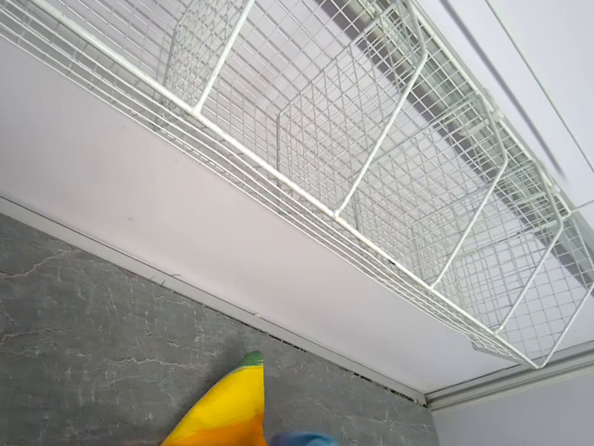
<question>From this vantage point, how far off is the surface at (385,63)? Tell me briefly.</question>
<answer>It's roughly 36.8cm from the lens.</answer>
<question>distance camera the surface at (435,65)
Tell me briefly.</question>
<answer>36.6cm.</answer>
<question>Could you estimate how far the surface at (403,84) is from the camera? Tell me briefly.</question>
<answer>Depth: 38.1cm.</answer>
